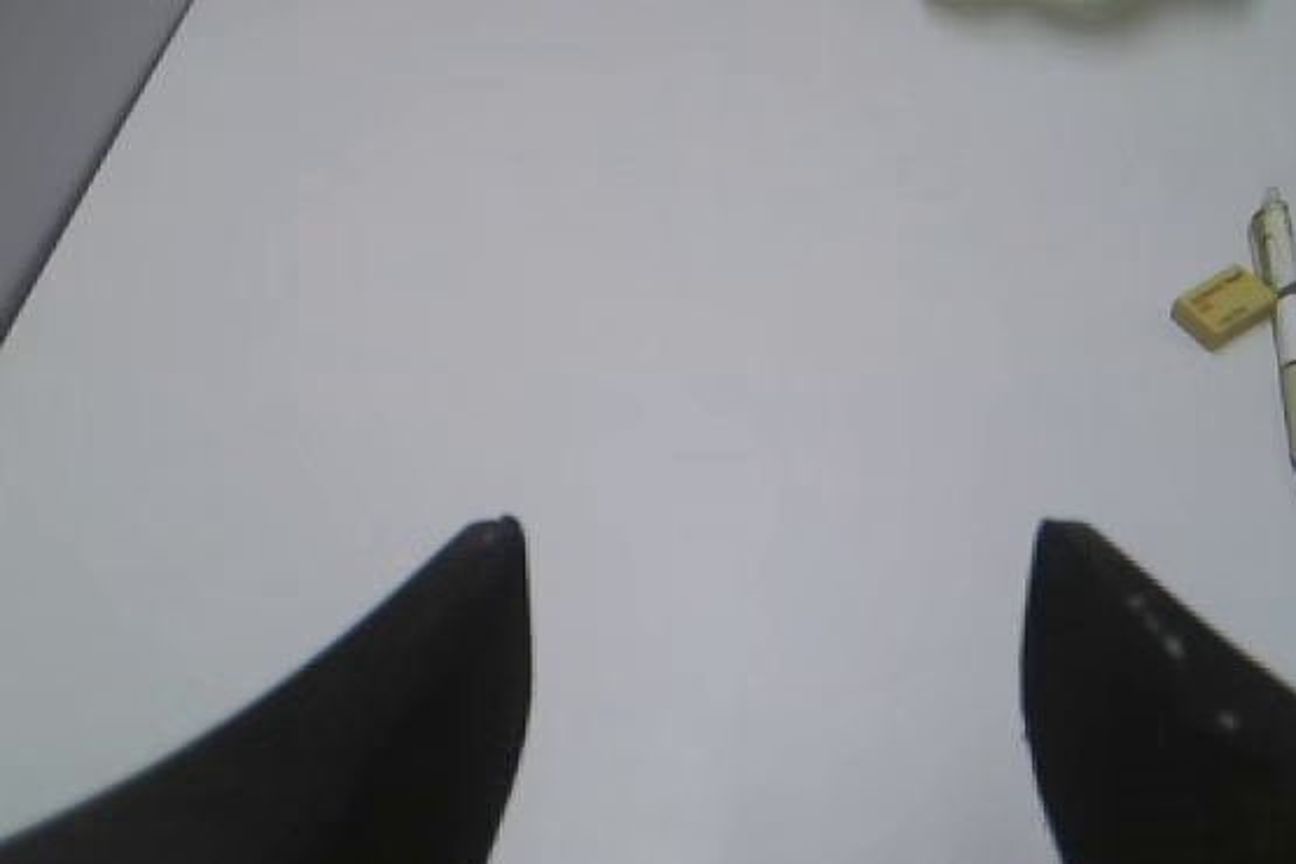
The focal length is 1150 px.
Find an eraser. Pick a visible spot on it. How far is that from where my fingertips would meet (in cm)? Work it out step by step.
Where the fingertips would meet: at (769, 600), depth ≈ 12.0 cm
Eraser: at (1231, 302), depth ≈ 42.7 cm
Ahead = object depth - fingertip depth = 42.7 - 12.0 = 30.7 cm
Right of the fingertips ≈ 17.7 cm
Down from the fingertips ≈ -3.0 cm
Total distance = sqrt(ahead^2 + right^2 + down^2) = sqrt(30.7^2 + 17.7^2 + (-3.0)^2) = 35.6 cm
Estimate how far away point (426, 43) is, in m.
0.565
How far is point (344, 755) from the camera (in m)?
0.076
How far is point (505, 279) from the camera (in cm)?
46.1
